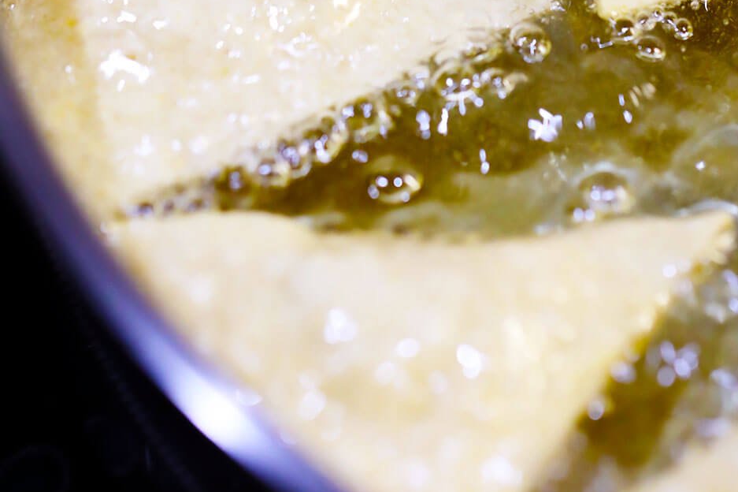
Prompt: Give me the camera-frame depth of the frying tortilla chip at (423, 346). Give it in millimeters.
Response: 287

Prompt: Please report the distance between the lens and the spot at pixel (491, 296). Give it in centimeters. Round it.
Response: 29

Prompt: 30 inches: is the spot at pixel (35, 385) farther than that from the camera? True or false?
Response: False.

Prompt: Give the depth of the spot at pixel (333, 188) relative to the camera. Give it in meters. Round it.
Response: 0.31

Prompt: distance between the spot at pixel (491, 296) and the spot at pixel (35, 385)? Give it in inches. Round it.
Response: 3

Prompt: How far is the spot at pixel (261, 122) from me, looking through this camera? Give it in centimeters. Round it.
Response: 31

